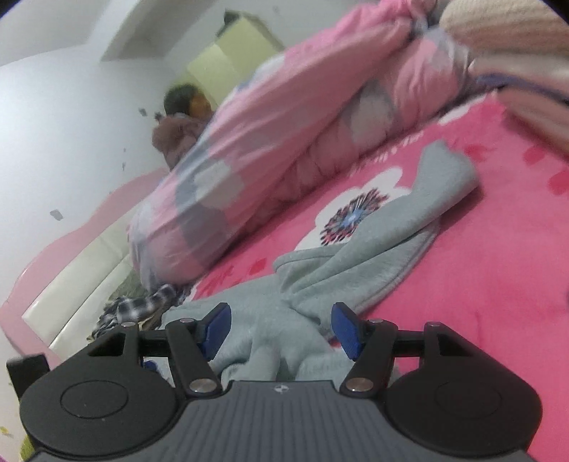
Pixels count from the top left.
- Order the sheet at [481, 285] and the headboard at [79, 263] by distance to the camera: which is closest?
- The sheet.
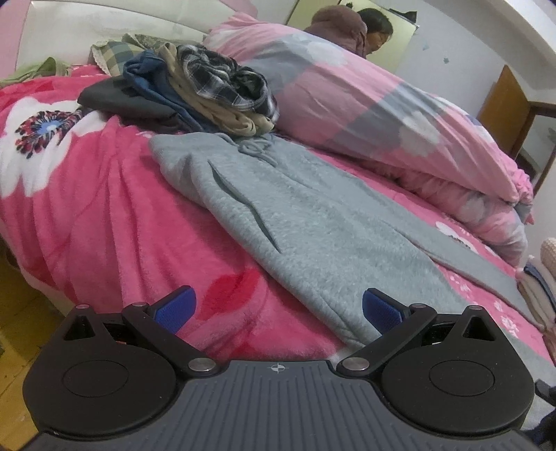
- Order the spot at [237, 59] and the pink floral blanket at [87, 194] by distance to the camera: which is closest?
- The pink floral blanket at [87, 194].
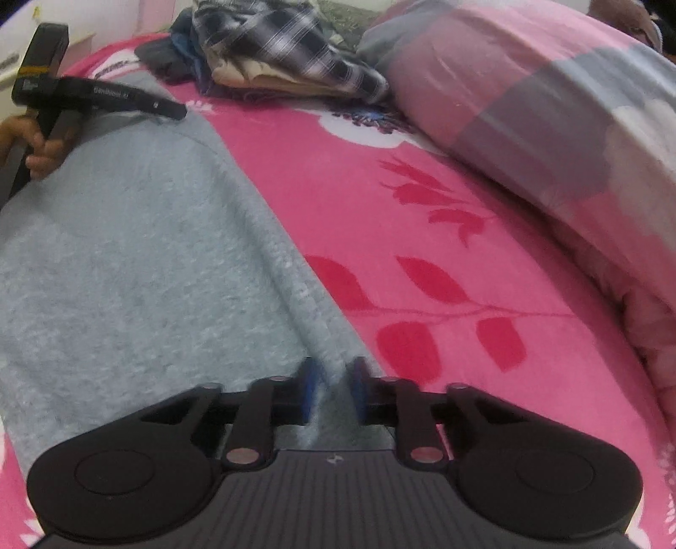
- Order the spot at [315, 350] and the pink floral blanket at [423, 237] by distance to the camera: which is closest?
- The spot at [315, 350].
